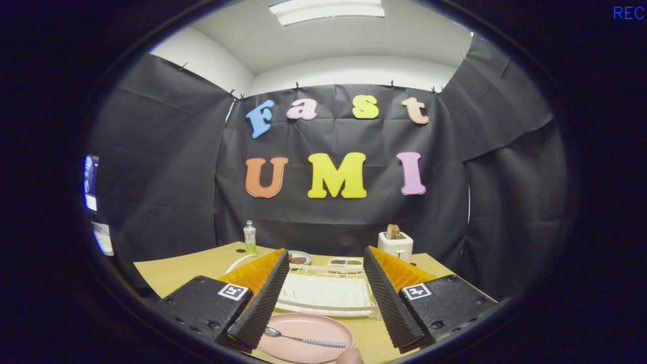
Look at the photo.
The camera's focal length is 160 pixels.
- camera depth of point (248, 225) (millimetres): 678
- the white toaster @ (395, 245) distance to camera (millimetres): 536
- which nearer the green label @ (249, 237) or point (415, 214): green label @ (249, 237)
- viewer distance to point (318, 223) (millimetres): 918
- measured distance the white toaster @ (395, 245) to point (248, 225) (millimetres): 641
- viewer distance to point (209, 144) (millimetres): 867
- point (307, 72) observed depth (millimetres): 1243
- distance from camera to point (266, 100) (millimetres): 1116
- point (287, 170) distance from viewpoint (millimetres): 991
